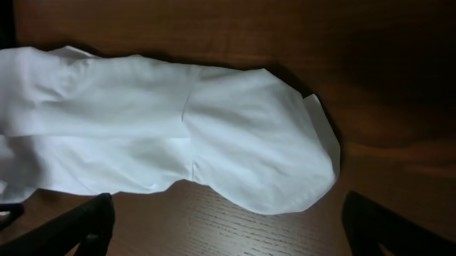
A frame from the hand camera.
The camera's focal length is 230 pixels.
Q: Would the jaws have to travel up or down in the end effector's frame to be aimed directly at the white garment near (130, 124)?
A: Down.
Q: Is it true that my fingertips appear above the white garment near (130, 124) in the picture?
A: No.
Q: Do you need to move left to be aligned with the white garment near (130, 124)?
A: yes
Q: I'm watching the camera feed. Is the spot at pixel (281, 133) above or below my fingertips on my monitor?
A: Above.
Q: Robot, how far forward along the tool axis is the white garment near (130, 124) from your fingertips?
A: Approx. 15.5cm.
